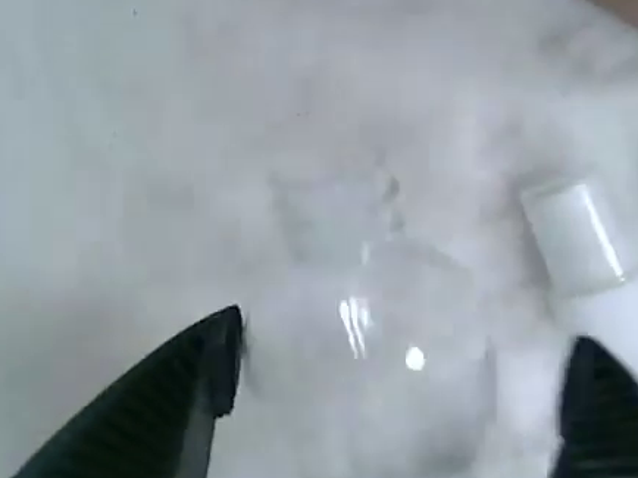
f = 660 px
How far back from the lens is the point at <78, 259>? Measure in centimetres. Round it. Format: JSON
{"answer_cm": 17}
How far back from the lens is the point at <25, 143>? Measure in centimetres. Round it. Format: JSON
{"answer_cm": 17}
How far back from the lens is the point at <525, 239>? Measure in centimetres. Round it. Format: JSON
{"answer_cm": 16}
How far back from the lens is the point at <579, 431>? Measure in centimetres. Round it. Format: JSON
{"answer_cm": 10}
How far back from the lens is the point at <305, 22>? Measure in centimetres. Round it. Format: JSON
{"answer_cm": 16}
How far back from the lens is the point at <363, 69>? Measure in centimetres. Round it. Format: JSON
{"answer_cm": 16}
